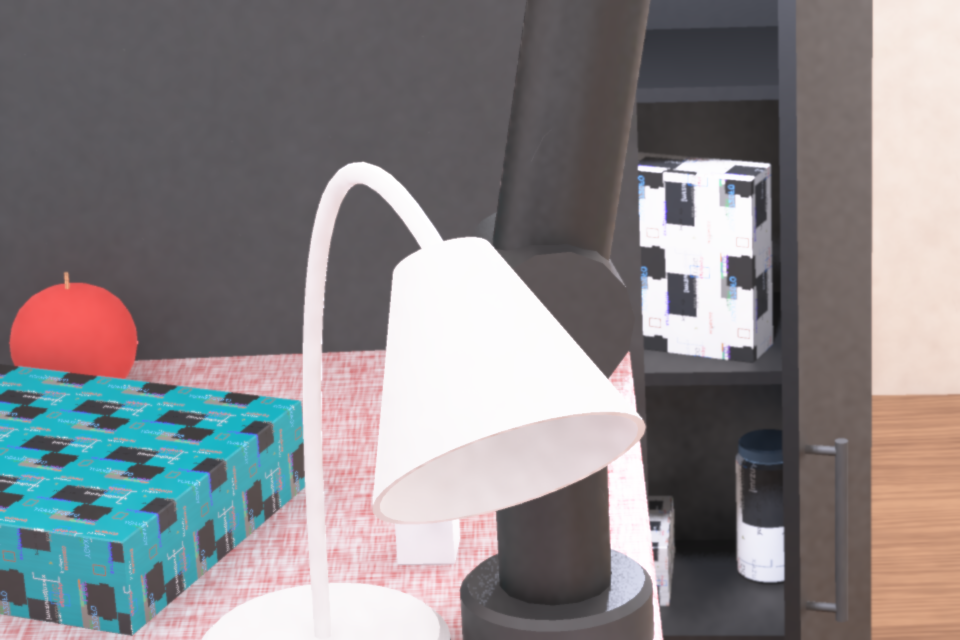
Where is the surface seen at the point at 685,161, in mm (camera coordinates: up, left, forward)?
(156, -202, 2552)

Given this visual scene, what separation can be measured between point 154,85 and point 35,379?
0.220 meters

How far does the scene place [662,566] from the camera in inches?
105.79

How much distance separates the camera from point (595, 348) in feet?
3.964

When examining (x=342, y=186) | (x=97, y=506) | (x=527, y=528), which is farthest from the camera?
(x=97, y=506)

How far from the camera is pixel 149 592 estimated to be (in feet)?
4.407

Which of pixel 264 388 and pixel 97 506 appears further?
pixel 264 388

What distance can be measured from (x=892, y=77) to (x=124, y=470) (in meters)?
2.592

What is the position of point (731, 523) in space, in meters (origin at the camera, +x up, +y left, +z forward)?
(-0.222, -0.275, 2.838)

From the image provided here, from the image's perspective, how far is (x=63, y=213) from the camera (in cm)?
167.1

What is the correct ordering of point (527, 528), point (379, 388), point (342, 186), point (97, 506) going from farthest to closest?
point (379, 388)
point (97, 506)
point (527, 528)
point (342, 186)

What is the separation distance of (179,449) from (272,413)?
0.066 metres

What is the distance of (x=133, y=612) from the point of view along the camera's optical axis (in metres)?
1.330

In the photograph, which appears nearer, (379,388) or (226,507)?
(226,507)

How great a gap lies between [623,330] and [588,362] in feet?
0.714

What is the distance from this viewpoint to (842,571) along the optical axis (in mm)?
2205

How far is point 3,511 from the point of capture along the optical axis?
135.6 centimetres

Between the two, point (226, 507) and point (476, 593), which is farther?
point (226, 507)

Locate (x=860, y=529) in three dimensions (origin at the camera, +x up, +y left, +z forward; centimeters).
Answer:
(-20.2, -36.6, 250.3)

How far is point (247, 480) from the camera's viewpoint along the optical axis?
1431 mm

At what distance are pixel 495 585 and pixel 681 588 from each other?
1473mm

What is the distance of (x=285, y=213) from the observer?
1.669 meters

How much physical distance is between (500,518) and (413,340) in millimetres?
295
